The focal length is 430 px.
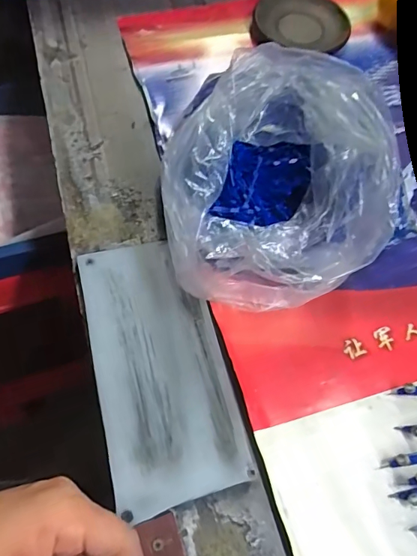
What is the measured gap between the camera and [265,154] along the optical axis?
0.382 meters

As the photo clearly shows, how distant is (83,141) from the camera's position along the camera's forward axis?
16.52 inches

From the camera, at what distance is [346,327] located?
1.118 feet

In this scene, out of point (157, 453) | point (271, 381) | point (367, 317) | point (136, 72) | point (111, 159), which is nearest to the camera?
point (157, 453)

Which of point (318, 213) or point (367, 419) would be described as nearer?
point (367, 419)

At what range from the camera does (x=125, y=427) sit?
29.1 centimetres

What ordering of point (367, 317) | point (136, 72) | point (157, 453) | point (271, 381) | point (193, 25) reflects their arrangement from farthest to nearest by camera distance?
point (193, 25) > point (136, 72) > point (367, 317) > point (271, 381) > point (157, 453)

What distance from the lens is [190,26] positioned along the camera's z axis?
0.526 m

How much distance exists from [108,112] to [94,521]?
378mm

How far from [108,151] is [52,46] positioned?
0.566 ft

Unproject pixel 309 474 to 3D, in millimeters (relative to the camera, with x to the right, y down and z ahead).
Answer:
(68, 133, 288)

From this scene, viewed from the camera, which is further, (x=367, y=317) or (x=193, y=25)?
(x=193, y=25)

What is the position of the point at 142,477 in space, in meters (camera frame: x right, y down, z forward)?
(-0.043, 0.130, 0.277)

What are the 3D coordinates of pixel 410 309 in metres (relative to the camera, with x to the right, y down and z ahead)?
(0.168, 0.026, 0.354)

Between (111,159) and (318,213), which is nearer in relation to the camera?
(318,213)

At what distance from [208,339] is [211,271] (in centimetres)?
5.8

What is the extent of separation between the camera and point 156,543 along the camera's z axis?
26.3cm

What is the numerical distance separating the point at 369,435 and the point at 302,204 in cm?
18.6

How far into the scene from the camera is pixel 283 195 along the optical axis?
36.5cm

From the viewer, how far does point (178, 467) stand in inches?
11.01

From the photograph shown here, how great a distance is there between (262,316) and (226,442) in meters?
0.099

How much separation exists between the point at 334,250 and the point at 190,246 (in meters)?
0.107

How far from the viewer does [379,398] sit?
0.317m
